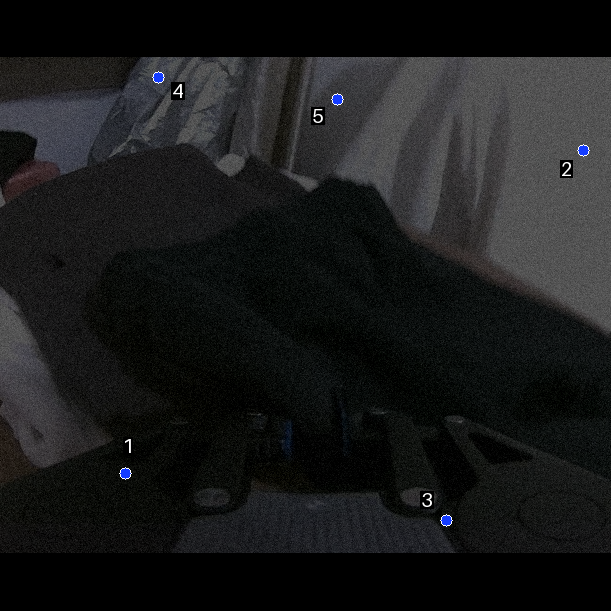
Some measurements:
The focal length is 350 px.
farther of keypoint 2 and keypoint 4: keypoint 4
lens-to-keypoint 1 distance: 2.5 inches
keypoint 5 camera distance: 45.5 inches
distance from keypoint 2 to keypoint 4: 44.5 inches
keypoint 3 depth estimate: 2.1 inches
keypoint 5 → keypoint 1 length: 53.6 inches
